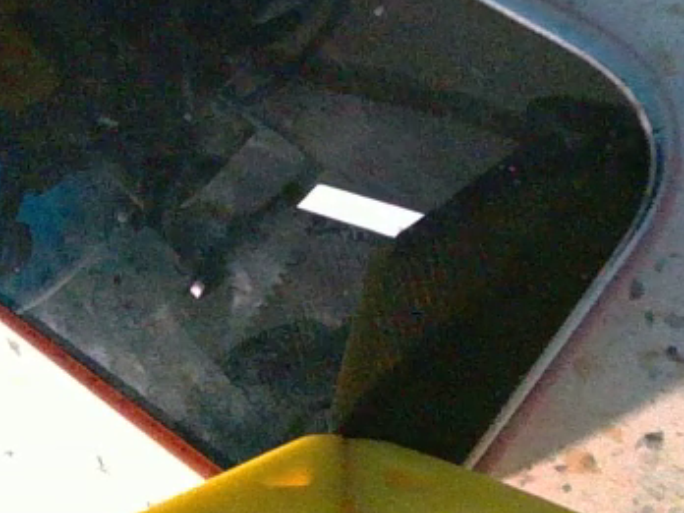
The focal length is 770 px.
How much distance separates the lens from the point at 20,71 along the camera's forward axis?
10.1 cm

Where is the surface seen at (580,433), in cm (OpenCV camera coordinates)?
(2.8, 2.1, 9.3)

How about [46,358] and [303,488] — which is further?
[46,358]

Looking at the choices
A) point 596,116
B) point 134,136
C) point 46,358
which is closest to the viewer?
point 596,116

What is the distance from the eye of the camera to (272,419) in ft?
0.341

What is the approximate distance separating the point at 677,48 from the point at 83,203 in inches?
2.98

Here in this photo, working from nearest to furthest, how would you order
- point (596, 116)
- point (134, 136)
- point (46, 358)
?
point (596, 116)
point (134, 136)
point (46, 358)

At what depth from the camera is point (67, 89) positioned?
9.9 centimetres

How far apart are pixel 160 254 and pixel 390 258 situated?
32 millimetres

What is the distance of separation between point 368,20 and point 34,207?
0.056 metres

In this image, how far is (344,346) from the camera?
9.5 centimetres

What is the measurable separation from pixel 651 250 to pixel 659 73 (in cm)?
1.9

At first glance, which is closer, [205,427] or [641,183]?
[641,183]

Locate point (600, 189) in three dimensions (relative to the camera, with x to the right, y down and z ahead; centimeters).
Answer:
(2.6, -0.7, 7.8)

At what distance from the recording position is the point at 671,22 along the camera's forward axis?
0.076 metres

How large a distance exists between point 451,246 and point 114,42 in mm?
48

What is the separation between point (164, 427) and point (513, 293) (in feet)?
0.185

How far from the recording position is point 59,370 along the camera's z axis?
4.79 inches

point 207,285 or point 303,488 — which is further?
point 207,285

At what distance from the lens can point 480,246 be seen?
8.4 centimetres

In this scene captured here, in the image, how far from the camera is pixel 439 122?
0.268 ft

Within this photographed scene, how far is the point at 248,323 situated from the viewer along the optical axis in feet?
0.328

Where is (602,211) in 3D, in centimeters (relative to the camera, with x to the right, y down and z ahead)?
(2.7, -0.5, 7.8)
